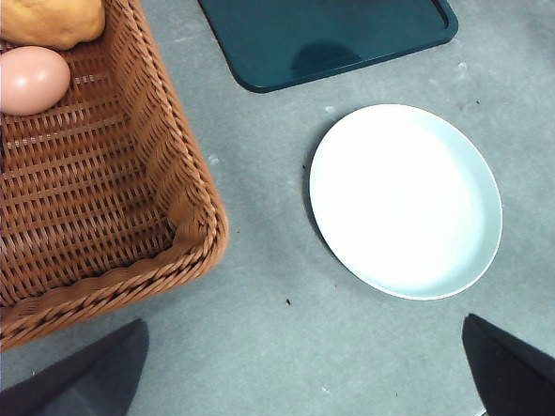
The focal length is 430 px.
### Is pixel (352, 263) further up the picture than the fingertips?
yes

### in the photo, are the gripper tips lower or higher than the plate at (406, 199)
lower

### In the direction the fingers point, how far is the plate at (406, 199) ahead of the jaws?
10.8 inches

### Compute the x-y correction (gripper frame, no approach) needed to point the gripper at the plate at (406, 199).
right 3.6 inches, down 1.8 inches

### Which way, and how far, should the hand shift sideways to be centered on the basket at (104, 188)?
left 6.2 inches

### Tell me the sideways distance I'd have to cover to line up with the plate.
right 3.6 inches

